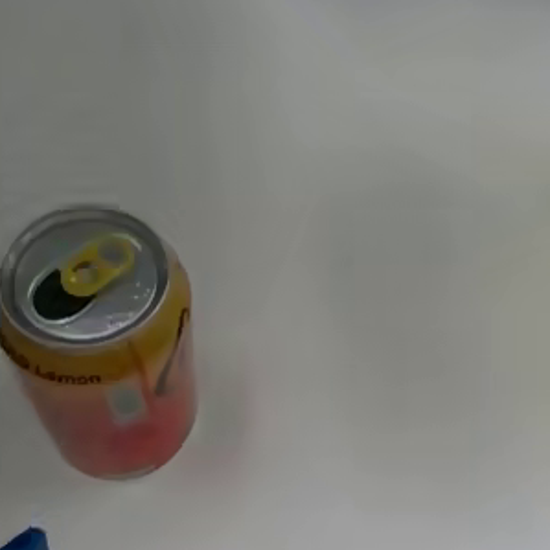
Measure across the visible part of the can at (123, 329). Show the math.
Real size ≈ 6.2 cm
Edges: (23, 384), (189, 294)
Size in pixels = √((189 - 23)² + (384 - 294)²) = 189 px
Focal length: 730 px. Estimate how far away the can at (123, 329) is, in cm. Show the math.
Depth = focal length · real size / size in pixels = 730 · 6.2 / 189 = 23.9 cm
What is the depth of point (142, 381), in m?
0.241
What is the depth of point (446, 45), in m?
0.507
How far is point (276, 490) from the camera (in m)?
0.331
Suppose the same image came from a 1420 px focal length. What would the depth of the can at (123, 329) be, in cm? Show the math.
Depth = focal length · real size / size in pixels = 1420 · 6.2 / 189 = 46.6 cm
